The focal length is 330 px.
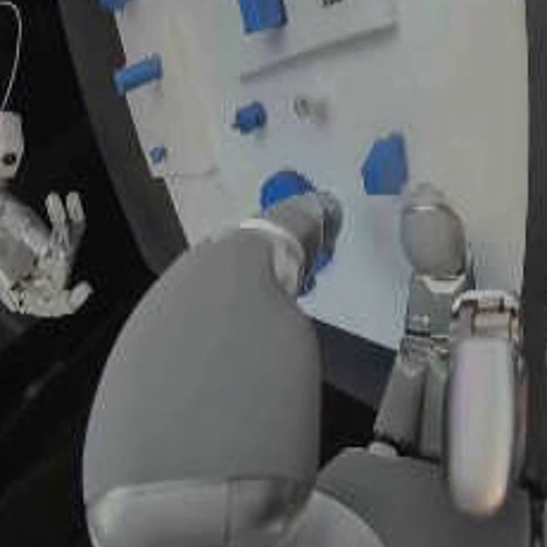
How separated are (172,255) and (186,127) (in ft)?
1.000

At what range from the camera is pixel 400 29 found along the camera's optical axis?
110mm

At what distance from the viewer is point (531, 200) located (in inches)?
3.96

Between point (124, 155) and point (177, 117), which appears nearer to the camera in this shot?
point (177, 117)

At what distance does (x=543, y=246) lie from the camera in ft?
0.343

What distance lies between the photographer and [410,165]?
0.456 feet

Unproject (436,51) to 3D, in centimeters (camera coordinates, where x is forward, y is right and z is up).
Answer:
(10.3, 6.0, 7.1)

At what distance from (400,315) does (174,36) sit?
239mm

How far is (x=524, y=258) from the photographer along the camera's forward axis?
0.374 feet

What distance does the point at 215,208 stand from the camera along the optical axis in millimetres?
325

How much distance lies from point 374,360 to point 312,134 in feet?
0.530

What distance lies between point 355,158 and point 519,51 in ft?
0.307

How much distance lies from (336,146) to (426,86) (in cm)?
6.2

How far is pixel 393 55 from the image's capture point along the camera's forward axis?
11.8 cm

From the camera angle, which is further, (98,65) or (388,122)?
(98,65)

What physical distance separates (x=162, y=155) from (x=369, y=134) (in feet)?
0.766

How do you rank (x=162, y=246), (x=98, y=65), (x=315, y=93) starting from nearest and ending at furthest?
(x=315, y=93) < (x=98, y=65) < (x=162, y=246)

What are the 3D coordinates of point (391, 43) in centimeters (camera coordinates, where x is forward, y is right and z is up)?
(11.6, 4.6, 7.9)

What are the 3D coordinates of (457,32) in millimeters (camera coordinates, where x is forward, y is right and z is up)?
(93, 65, 74)

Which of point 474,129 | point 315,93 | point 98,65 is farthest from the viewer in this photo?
point 98,65

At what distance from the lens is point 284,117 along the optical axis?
0.189 metres

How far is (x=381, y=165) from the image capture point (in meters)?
0.127

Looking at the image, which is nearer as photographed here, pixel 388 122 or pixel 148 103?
pixel 388 122
